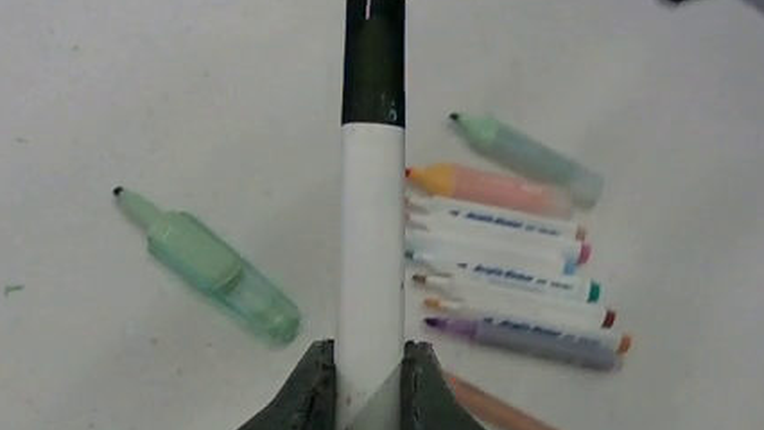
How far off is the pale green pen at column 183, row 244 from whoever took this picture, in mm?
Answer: I'd say 337 mm.
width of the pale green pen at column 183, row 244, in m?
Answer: It measures about 0.027 m.
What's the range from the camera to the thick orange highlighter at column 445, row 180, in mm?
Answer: 400 mm.
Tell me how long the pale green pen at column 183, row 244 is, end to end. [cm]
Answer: Probably 11.8 cm.
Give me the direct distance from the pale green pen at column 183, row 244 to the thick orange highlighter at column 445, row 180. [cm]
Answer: Estimated: 14.8 cm.
